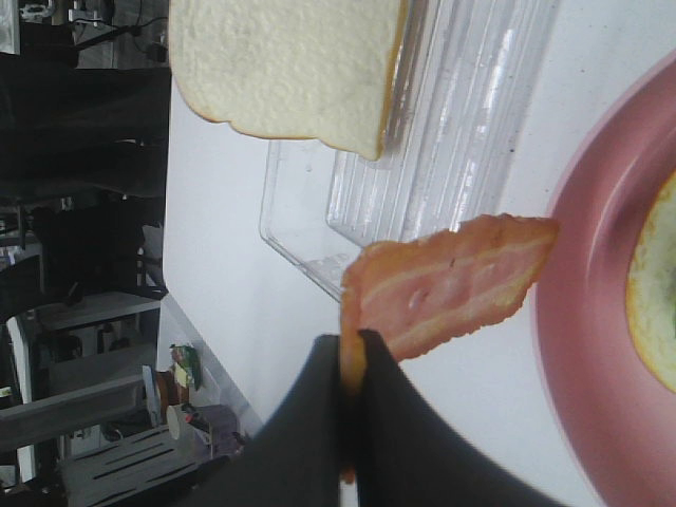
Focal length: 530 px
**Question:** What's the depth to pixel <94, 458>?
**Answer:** 109.7 centimeters

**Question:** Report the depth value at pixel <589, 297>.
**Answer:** 20.7 centimeters

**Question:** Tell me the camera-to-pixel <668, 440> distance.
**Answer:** 20.3 centimeters

